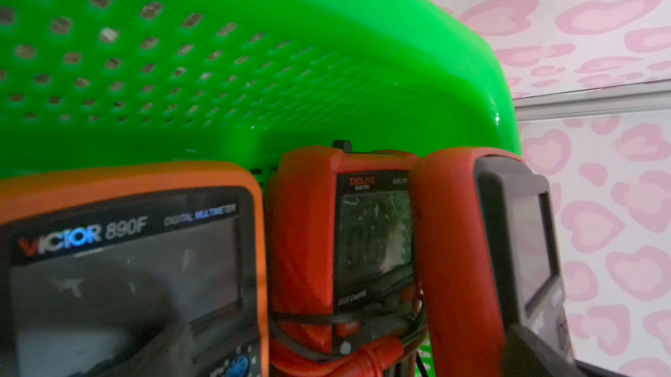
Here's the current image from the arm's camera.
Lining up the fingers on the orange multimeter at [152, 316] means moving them 52 millimeters left and 11 millimeters up.
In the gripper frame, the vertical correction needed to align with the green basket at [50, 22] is 80 millimeters up.
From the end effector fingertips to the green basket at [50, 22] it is 101 millimeters.
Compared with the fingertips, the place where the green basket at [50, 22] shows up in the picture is higher.
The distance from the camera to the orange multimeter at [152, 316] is 90 millimeters.
